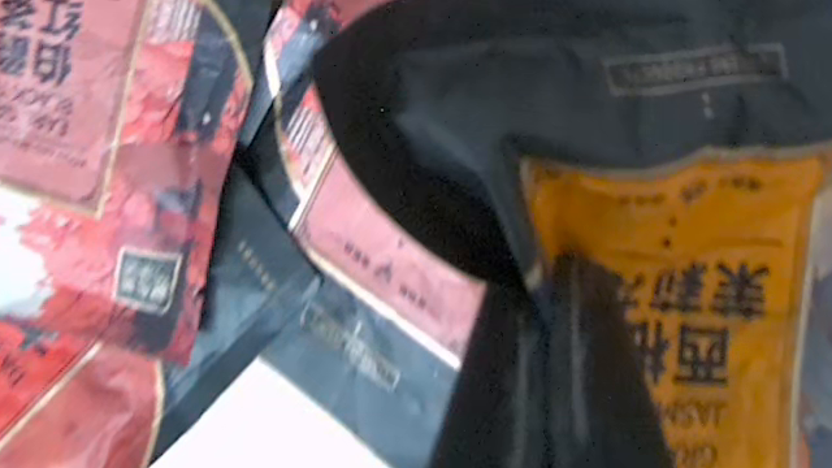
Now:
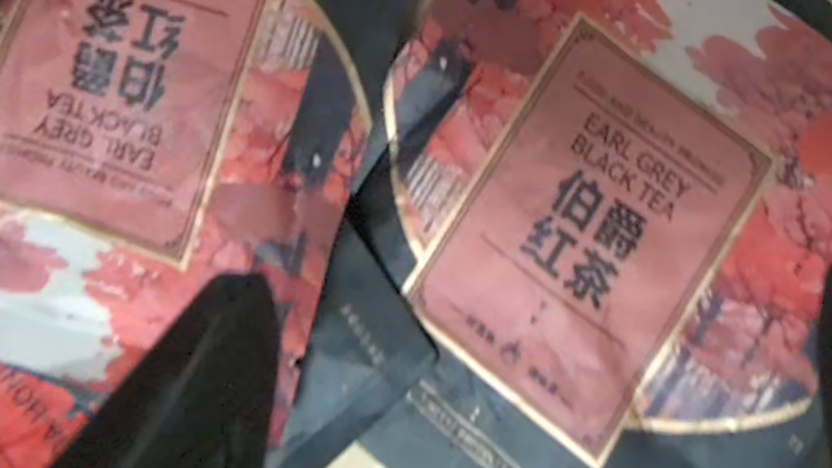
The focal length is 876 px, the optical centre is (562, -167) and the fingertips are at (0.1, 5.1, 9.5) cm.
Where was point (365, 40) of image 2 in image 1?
[244, 10]
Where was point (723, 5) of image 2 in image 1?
out of view
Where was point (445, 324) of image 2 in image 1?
[326, 252]
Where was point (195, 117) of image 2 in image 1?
[98, 88]
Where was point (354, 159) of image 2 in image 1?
[238, 114]
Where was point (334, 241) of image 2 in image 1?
[224, 186]
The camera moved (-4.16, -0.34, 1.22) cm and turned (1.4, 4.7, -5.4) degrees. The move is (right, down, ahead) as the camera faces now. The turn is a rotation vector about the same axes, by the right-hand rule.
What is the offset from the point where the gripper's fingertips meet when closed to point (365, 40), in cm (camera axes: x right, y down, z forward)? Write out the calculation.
Same point in image 1: (244, 10)
Lens distortion: small
With the camera's turn undone = (244, 10) rotated by (-1.4, -4.7, 5.4) degrees = (141, 4)
Parallax in x = 141 − 365 = -224 px
Pixels from centre = 141 − 562 = -421 px
Depth = (focal length × move right − pixels from centre × move ahead) ÷ parallax = (876 × (-4.16) − (-421) × 1.22) ÷ (-224) = (-3644.16 − (-513.62)) ÷ (-224) = -3130.54 ÷ (-224) = 14.0 cm
Right of the camera ≈ -3.1 cm
Down from the camera ≈ 3.1 cm
From the fingertips = (right, down, depth) − fingertips = (-3.1, 3.1, 14.0) − (0.1, 5.1, 9.5) = (-3.2, -2.0, 4.5) cm
Would closing now pinch that exact spot? no
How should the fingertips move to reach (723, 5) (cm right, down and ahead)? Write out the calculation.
Same point in image 1: out of view, so can't triangulate
Estimated depth ≈ 14.6 cm
Right of the camera ≈ 2.7 cm
Down from the camera ≈ 2.7 cm
From the fingertips = (right, down, depth) − fingertips = (2.7, 2.7, 14.6) − (0.1, 5.1, 9.5) = (2.6, -2.4, 5.1) cm
Would closing now pinch that exact spot? no
